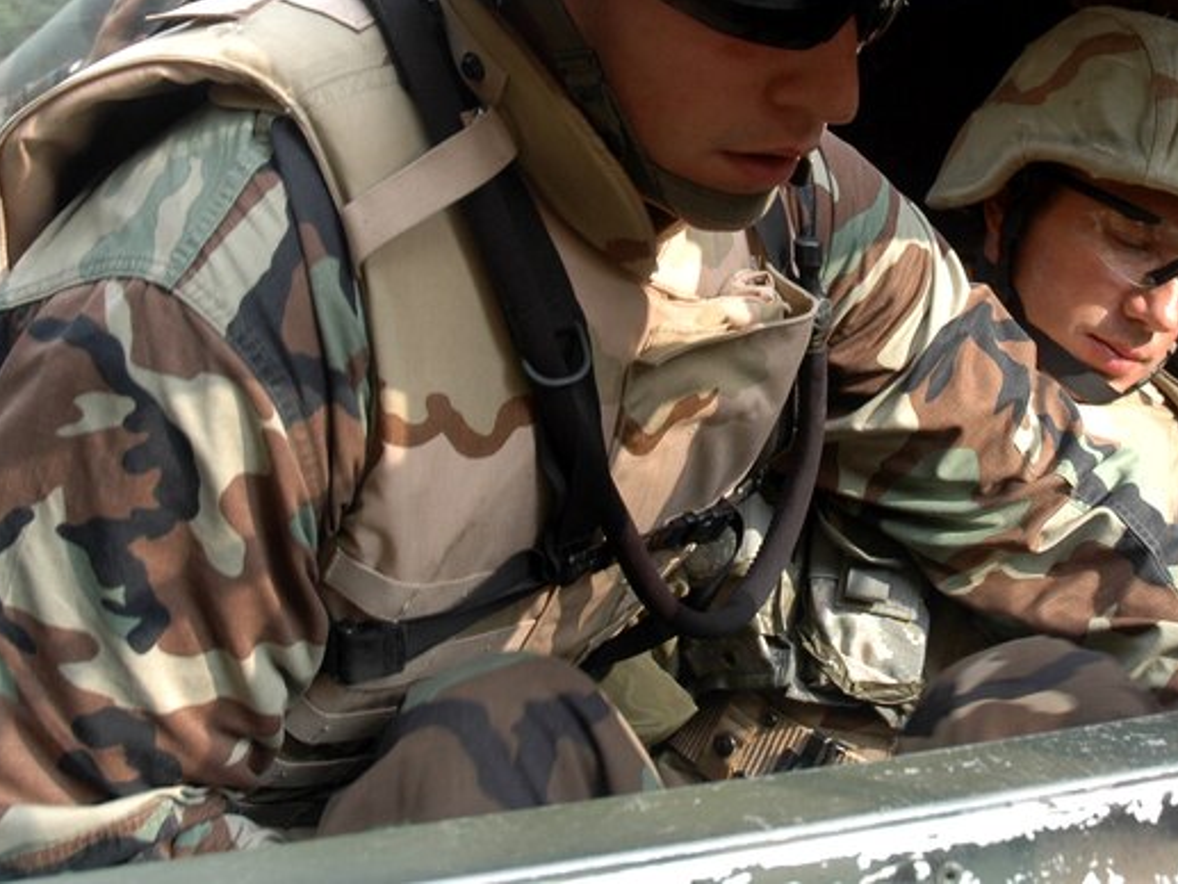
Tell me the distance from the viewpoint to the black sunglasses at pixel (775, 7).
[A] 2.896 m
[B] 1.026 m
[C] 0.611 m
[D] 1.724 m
D
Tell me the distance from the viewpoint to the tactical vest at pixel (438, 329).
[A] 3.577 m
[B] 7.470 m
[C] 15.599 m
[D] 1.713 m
D
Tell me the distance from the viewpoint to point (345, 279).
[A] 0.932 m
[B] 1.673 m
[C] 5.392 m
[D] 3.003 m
B
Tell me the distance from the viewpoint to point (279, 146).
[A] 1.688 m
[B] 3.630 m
A
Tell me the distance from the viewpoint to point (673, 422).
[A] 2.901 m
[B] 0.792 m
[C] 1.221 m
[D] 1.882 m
D
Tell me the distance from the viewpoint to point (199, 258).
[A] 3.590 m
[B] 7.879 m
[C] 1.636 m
C
